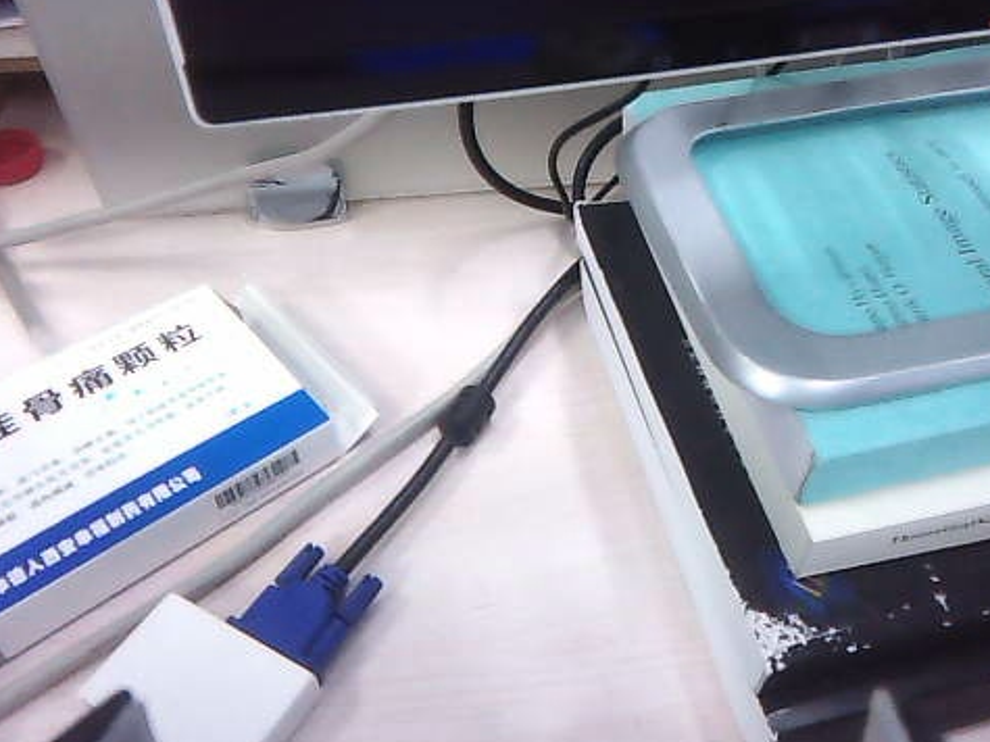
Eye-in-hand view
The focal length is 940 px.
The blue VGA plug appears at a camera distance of 30.7 cm.
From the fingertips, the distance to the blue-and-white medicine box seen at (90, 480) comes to 28.9 cm.
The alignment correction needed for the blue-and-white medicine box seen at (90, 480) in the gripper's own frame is 16.8 cm left and 12.8 cm down.
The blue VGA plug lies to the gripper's left.
